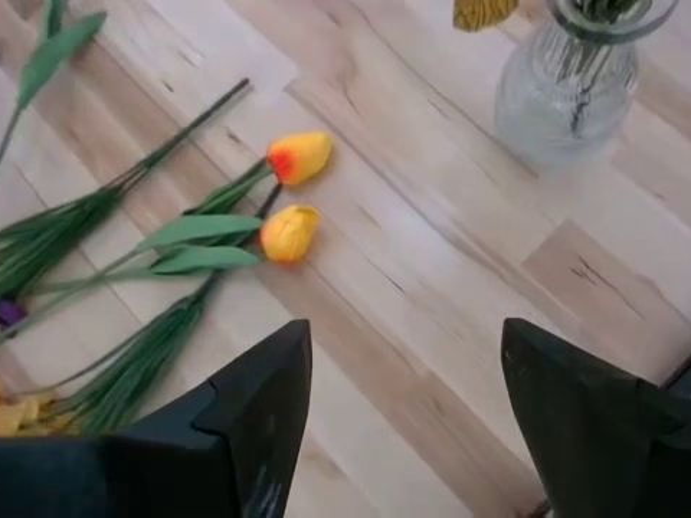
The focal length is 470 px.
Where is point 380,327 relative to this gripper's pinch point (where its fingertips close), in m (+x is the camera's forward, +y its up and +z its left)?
(0.201, -0.027, -0.009)

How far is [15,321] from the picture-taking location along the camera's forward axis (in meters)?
0.36

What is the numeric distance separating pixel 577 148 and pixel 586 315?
101 mm

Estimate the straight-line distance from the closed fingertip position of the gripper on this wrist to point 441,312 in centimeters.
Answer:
19.9

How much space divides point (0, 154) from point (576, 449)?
0.48 metres

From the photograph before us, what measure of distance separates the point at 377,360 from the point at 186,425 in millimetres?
253

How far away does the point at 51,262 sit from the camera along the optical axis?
1.220ft

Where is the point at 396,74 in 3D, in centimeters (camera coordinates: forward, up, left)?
(33.5, 13.3, -3.7)

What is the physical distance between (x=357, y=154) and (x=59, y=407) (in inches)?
10.99

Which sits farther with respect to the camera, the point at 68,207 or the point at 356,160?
the point at 68,207

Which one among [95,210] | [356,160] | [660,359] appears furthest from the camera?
[95,210]

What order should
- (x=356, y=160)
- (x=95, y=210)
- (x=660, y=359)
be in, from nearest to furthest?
(x=660, y=359) → (x=356, y=160) → (x=95, y=210)

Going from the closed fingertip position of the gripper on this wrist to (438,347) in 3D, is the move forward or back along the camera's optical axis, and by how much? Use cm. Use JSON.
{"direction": "forward", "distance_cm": 19.0}

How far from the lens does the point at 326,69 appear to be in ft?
1.14

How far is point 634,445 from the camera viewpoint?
0.06 meters

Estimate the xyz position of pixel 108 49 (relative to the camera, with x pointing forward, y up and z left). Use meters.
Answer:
(0.397, 0.176, 0.198)

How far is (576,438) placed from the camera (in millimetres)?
73

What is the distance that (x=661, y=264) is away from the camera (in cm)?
27.6

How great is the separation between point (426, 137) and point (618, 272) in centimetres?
15.2

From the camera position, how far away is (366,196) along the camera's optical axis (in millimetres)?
325

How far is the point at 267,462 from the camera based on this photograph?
7.4 centimetres

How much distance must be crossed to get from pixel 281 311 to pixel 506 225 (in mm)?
162

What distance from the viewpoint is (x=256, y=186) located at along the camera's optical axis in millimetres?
345

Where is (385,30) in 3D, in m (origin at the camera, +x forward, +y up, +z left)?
(0.342, 0.168, -0.030)

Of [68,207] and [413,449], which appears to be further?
[68,207]

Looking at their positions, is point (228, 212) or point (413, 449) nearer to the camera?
point (413, 449)

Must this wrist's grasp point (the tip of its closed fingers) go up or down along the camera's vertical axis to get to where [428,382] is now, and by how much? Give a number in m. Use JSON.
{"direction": "down", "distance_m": 0.060}
